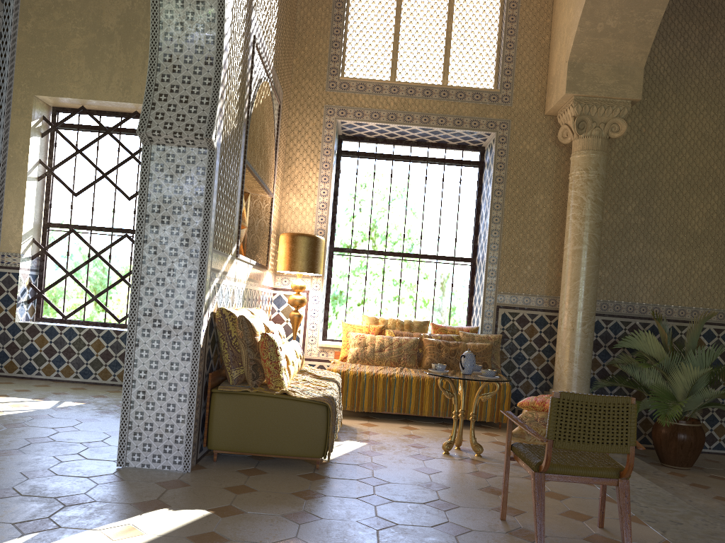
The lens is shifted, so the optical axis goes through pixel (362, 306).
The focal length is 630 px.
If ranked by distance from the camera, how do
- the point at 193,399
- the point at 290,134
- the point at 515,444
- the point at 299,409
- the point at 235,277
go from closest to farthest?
1. the point at 515,444
2. the point at 193,399
3. the point at 299,409
4. the point at 235,277
5. the point at 290,134

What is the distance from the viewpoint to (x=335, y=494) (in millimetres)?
5655

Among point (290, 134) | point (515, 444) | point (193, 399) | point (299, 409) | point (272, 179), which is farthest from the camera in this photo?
point (290, 134)

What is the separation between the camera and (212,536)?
14.5 feet

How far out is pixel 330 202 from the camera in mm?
11238

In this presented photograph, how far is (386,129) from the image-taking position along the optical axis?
11367mm

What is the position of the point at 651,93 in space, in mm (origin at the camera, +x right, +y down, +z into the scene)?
(5088, -3749, 11029)

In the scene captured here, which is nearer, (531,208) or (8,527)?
(8,527)

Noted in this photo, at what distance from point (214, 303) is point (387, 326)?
463cm

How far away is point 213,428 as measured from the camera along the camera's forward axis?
6.35 metres

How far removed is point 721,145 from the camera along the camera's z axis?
434 inches

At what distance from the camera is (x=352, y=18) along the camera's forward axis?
11.3 meters

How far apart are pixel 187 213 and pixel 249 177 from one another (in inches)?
100

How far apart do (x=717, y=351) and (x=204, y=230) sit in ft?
25.3

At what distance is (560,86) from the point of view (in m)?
10.2

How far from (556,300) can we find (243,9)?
7.03 m

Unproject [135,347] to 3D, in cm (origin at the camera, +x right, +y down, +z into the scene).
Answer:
(-216, 39, 597)

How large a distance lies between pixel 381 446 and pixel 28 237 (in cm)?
765

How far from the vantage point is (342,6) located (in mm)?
11004

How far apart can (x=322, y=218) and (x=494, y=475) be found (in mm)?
5788

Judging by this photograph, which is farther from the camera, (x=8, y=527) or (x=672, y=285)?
(x=672, y=285)

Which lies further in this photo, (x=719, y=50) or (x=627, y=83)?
(x=719, y=50)

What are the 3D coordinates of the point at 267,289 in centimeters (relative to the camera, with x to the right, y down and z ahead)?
(-154, -28, 1016)
